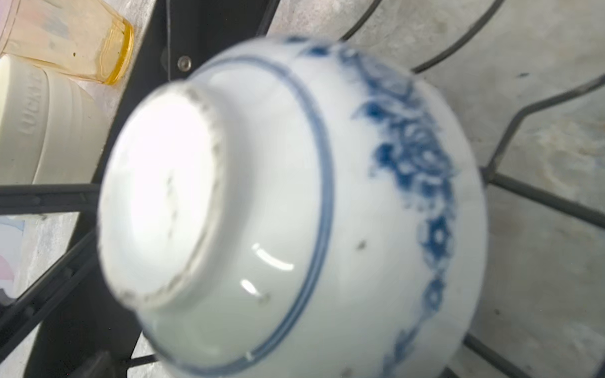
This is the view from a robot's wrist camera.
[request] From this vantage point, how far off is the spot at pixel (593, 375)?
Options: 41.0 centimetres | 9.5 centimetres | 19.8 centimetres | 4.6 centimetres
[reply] 9.5 centimetres
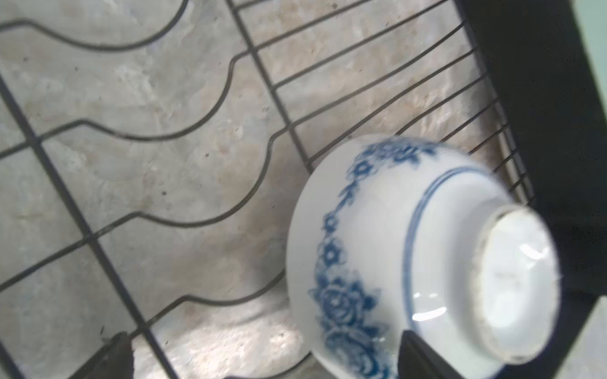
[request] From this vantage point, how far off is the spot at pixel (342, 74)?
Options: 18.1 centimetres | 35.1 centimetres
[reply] 18.1 centimetres
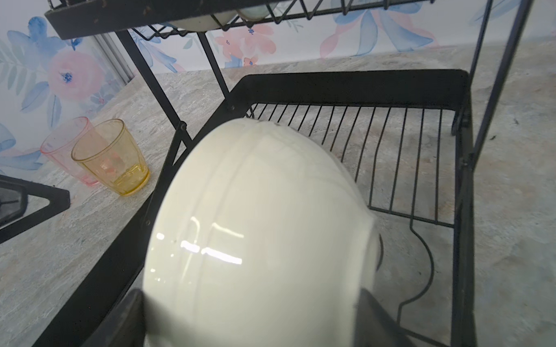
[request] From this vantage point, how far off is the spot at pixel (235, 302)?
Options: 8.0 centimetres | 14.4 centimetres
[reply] 8.0 centimetres
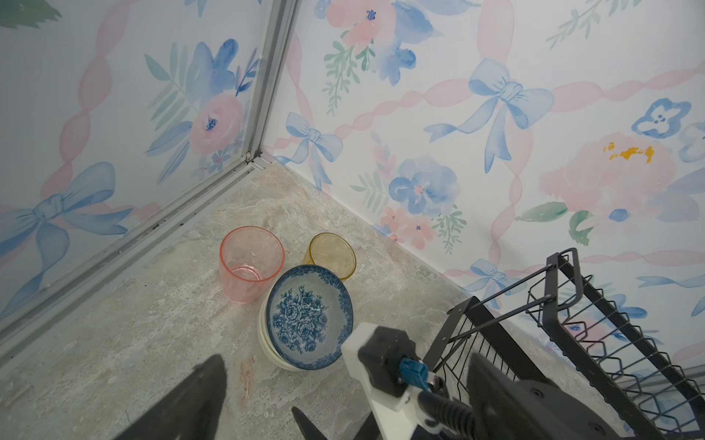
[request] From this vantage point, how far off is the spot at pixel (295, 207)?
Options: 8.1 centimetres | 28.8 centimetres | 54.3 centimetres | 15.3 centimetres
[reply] 54.3 centimetres
